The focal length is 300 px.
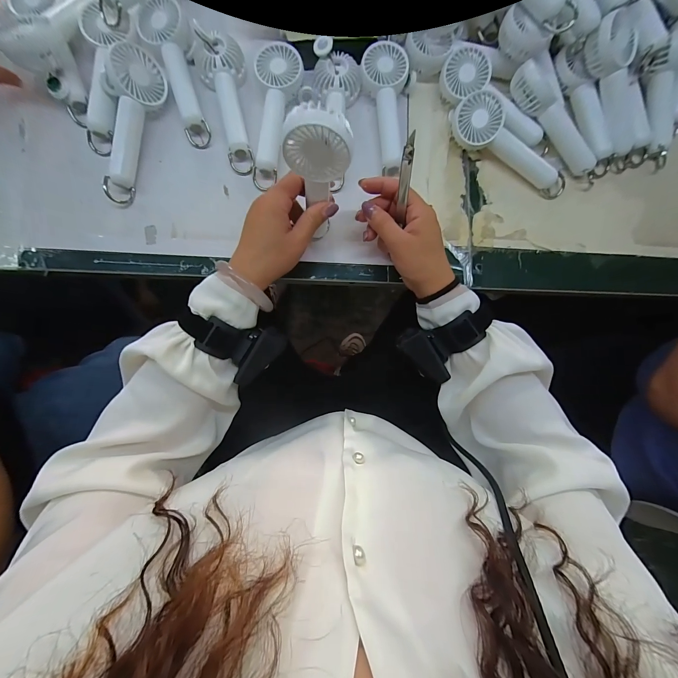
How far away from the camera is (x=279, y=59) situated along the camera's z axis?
1.150ft

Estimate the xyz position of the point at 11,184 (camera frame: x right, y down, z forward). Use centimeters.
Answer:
(-38.7, -18.2, 34.9)

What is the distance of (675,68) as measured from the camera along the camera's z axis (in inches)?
14.77

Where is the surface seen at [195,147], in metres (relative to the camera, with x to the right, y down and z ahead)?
(-0.176, -0.235, 0.364)

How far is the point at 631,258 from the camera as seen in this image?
14.95 inches

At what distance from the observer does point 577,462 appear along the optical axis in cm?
26.2

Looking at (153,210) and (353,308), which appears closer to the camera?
(153,210)

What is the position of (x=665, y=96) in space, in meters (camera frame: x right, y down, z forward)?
(0.421, -0.313, 0.382)

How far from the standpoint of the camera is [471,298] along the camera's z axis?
1.029 ft

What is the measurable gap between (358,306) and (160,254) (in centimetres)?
82.7

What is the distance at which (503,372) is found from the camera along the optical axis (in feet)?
0.930

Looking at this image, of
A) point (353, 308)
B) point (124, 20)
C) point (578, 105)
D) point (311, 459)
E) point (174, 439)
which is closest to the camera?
point (311, 459)

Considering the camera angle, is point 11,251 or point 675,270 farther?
point 675,270

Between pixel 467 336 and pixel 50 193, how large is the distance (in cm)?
50.2

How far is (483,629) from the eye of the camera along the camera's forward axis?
0.151m

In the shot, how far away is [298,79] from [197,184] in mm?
174

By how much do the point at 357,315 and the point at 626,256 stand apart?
0.812 metres

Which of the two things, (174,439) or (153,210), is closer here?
(174,439)

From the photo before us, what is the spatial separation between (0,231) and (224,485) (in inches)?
16.11

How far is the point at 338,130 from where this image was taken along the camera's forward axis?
22.5cm

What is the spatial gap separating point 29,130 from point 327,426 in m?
0.496

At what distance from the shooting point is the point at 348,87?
0.360 metres

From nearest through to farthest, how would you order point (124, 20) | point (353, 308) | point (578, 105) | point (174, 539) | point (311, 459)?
point (174, 539)
point (311, 459)
point (124, 20)
point (578, 105)
point (353, 308)
